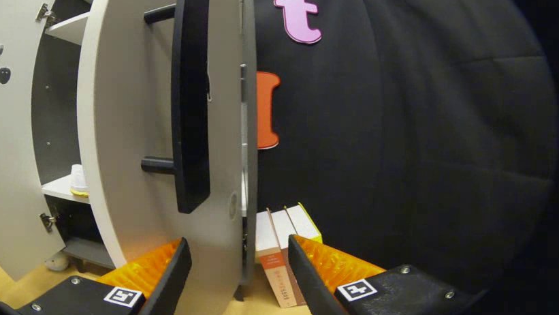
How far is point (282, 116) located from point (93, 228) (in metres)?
0.851

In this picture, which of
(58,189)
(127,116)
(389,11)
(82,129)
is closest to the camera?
(82,129)

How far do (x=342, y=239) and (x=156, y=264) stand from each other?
1.086 m

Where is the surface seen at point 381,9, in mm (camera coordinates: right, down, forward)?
(613, -838, 800)

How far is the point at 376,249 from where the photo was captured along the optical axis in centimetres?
100.2

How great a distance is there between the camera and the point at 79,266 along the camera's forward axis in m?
0.348

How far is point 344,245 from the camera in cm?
103.0

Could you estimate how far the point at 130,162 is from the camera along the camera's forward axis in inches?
4.49

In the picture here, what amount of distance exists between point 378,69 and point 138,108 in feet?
3.499

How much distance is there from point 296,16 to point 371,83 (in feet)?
1.618

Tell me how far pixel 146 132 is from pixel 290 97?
807 millimetres

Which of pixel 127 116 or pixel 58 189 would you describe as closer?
pixel 127 116

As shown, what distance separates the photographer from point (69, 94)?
367 millimetres

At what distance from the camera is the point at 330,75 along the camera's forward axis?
881 millimetres

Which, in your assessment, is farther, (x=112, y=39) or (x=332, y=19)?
(x=332, y=19)

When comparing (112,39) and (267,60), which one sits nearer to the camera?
(112,39)

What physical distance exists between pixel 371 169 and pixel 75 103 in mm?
1203

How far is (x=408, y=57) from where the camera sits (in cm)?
78.2

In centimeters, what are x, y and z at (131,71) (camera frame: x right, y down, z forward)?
(-9.4, -6.3, 10.6)

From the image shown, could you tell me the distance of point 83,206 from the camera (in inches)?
17.68

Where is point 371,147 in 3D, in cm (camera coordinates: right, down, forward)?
(43.4, -4.2, 95.0)

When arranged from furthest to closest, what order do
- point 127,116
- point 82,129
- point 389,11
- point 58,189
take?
point 389,11, point 58,189, point 127,116, point 82,129

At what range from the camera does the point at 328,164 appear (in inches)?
37.29
